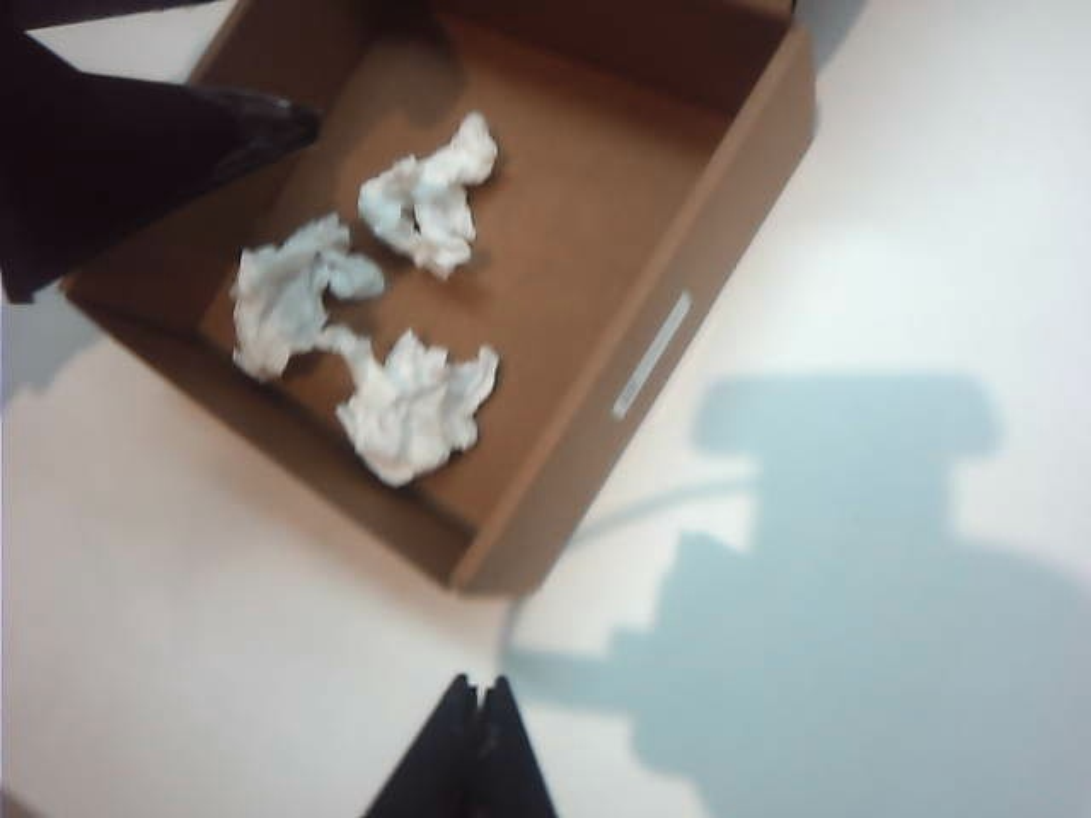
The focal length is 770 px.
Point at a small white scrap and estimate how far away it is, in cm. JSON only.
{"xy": [415, 205], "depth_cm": 29.3}
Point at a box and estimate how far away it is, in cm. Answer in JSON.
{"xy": [650, 123], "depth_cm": 28.4}
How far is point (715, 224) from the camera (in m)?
0.221
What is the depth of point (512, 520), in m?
0.206
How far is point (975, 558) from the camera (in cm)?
22.3
